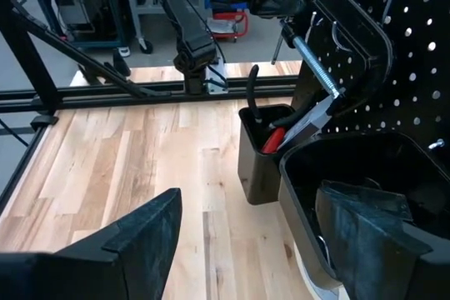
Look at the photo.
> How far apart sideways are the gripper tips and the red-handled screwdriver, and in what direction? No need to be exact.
Right: 6 centimetres.
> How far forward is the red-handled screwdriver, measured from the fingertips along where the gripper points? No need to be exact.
26 centimetres.
